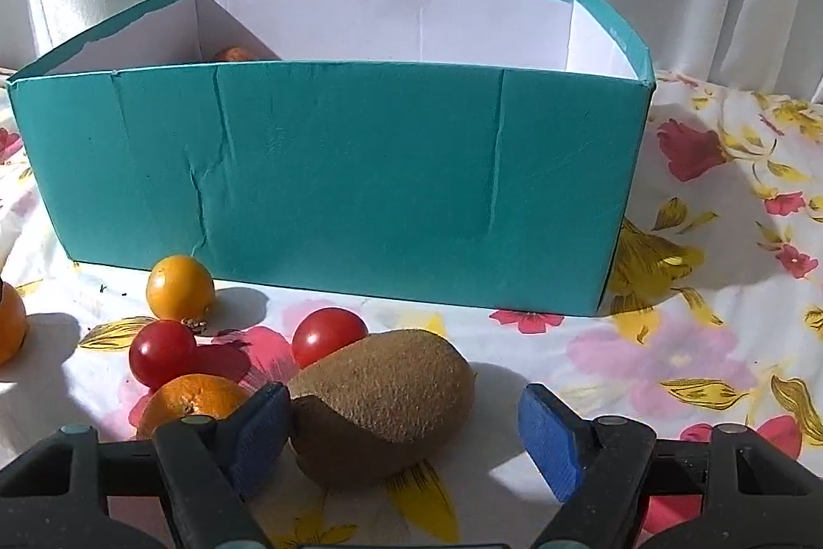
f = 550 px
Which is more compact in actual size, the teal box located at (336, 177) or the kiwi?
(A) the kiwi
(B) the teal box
A
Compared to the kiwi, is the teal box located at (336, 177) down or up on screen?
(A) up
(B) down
A
